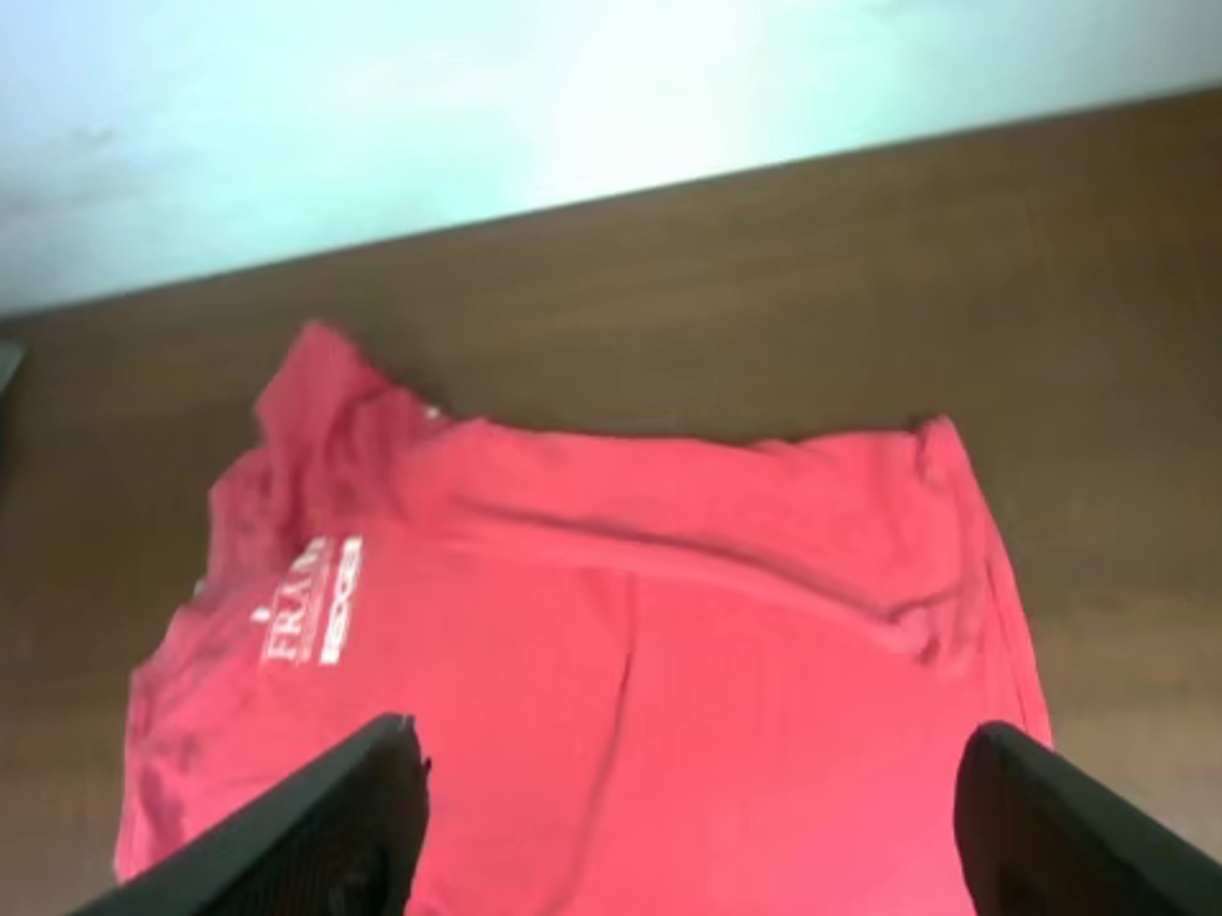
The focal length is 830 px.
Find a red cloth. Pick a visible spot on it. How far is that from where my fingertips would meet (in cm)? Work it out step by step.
Where the fingertips would meet: pixel (687, 760), depth ≈ 9.5 cm
Red cloth: pixel (687, 628), depth ≈ 57.7 cm
Ahead = object depth - fingertip depth = 57.7 - 9.5 = 48.2 cm
Right of the fingertips ≈ -0.1 cm
Down from the fingertips ≈ 8.5 cm
Distance = sqrt(ahead^2 + right^2 + down^2) = sqrt(48.2^2 + (-0.1)^2 + 8.5^2) = 48.9 cm
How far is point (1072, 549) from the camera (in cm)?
54.7
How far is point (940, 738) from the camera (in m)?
0.516
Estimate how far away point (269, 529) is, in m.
0.657
